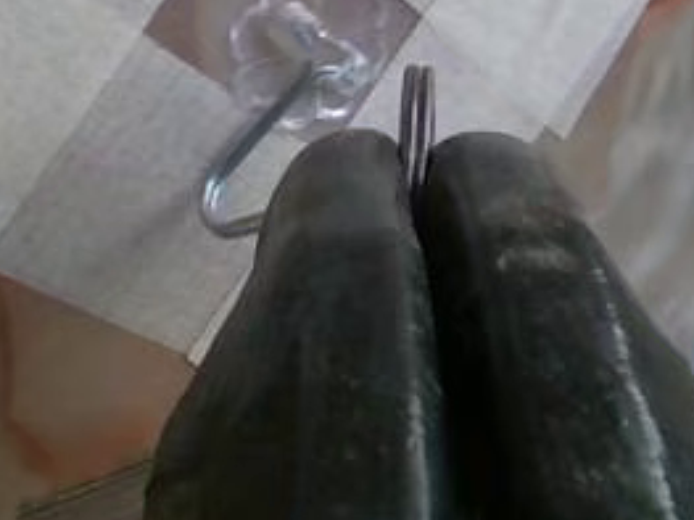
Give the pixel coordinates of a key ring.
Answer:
(415,112)

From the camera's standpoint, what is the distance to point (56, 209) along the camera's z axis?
12.2cm

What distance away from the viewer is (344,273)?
6.9cm

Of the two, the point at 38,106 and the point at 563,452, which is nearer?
the point at 563,452

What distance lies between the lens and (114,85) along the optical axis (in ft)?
0.39

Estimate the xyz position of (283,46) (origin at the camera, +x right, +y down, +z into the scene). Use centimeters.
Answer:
(-0.8, -2.6, 12.6)

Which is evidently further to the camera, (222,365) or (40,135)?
(40,135)

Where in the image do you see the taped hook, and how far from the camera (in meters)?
[278, 101], 0.130 meters

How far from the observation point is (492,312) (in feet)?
0.23

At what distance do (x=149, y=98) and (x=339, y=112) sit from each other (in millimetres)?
26

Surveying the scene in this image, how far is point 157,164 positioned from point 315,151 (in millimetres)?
30

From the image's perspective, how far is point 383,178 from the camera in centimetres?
9.4

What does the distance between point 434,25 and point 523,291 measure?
7.4 cm

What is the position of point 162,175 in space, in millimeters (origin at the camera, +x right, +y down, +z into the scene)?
(-22, -10, 127)

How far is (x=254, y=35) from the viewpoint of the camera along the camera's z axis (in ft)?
0.41

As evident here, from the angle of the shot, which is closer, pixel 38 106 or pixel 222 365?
pixel 222 365

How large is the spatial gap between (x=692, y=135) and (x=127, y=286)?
3.83 inches

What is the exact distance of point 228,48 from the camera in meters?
0.12

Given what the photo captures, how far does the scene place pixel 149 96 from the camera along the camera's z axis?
0.396 ft
